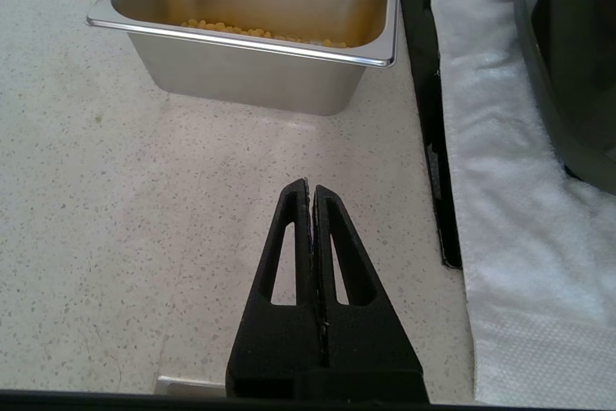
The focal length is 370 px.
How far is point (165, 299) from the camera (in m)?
0.261
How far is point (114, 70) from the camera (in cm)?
35.7
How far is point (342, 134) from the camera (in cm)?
31.5
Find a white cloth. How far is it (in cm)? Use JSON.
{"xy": [546, 229], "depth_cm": 27.3}
